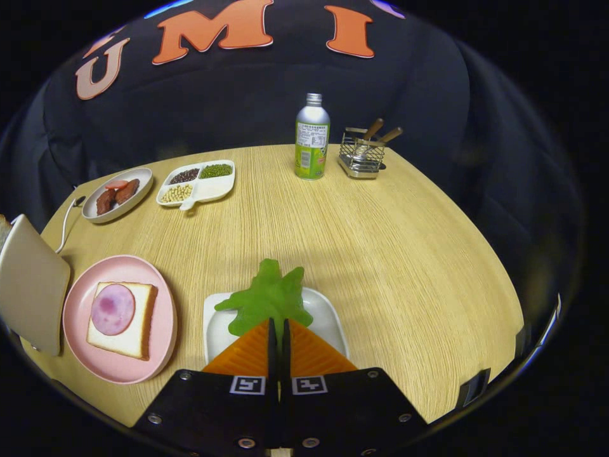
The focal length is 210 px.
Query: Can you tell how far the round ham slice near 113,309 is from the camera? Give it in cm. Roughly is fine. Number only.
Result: 15
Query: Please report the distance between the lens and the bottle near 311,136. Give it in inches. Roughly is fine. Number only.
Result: 14
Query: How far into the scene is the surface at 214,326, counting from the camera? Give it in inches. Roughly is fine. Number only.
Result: 7
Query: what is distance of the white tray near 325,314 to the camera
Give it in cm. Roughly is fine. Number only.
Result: 20
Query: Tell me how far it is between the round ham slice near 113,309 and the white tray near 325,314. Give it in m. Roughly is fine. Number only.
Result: 0.26
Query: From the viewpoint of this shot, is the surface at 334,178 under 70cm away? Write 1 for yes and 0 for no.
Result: 1
